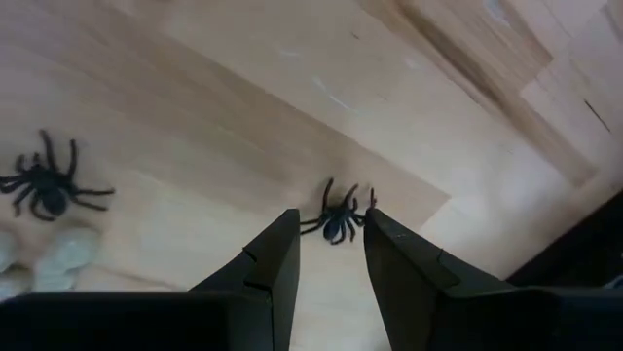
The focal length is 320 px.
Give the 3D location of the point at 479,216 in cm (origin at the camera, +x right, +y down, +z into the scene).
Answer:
(7.4, 1.9, 13.7)

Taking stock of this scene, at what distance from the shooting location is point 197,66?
3.29 inches

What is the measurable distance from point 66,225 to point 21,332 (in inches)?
3.25

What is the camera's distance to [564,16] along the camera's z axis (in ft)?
0.302

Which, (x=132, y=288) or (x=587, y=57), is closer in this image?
(x=587, y=57)

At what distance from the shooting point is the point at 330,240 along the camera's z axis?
13.0 centimetres

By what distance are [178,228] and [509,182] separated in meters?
0.130

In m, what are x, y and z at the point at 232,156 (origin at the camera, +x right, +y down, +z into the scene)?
(-0.025, -0.005, 0.100)

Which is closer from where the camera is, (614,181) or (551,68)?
(551,68)

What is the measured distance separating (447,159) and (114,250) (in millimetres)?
126

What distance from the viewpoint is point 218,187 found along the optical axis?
106mm

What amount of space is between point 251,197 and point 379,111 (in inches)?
2.03

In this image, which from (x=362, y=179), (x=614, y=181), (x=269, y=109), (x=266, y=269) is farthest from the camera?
(x=614, y=181)

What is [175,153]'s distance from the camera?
9.7 centimetres

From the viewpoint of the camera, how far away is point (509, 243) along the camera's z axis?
15.2cm

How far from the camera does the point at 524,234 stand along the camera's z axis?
14.9cm

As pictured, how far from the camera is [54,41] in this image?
75 mm
